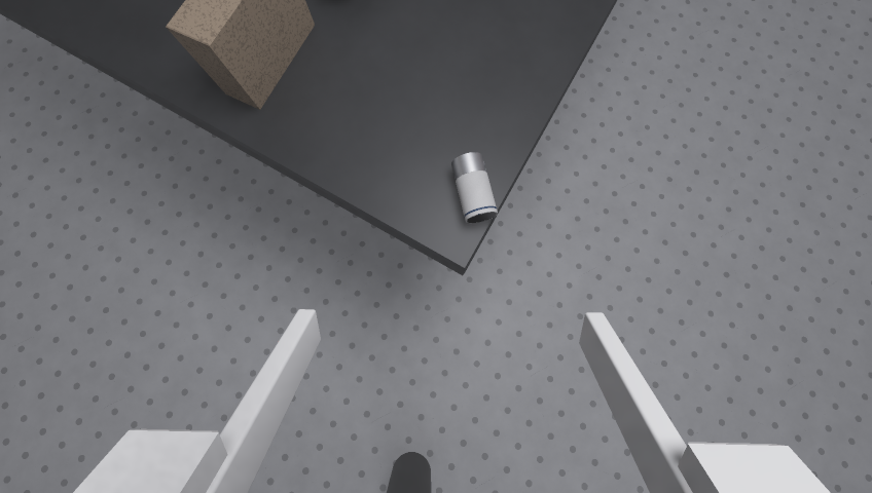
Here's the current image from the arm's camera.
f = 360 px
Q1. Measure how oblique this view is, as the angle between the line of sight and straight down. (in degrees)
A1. 12 deg

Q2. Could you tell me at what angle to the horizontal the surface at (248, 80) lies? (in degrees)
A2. 90 deg

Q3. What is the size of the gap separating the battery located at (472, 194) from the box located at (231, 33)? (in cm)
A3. 17.2 cm

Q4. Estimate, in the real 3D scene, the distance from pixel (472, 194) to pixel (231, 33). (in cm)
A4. 20.4 cm

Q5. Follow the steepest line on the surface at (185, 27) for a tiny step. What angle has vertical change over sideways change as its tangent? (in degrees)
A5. 1 deg

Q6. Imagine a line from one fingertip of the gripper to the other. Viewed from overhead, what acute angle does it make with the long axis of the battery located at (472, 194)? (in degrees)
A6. 77 deg

